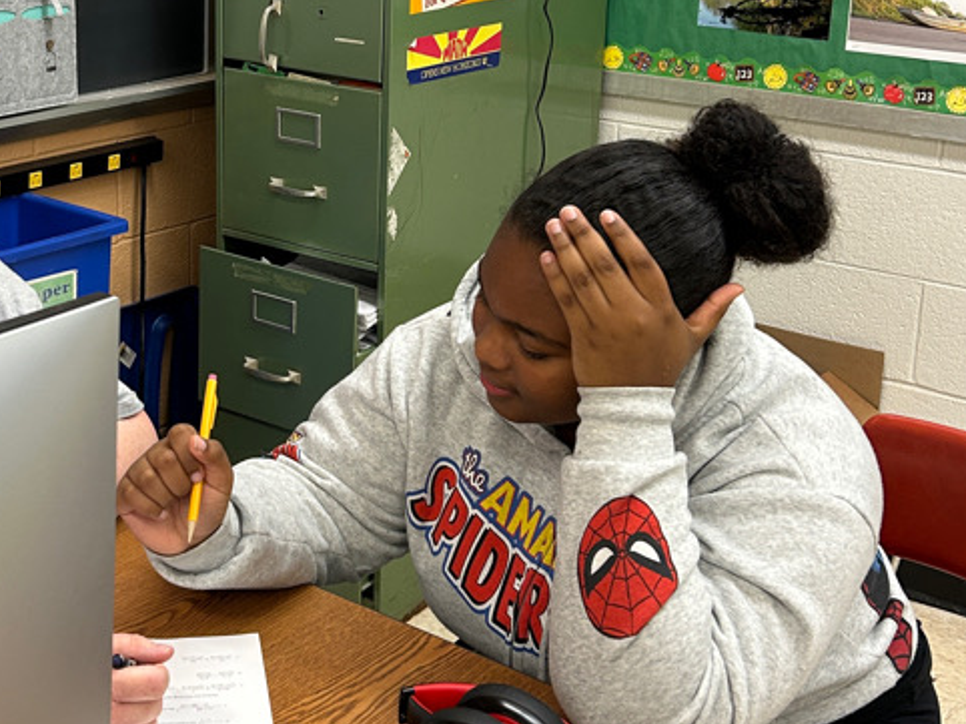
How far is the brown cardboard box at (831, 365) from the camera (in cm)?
310.9
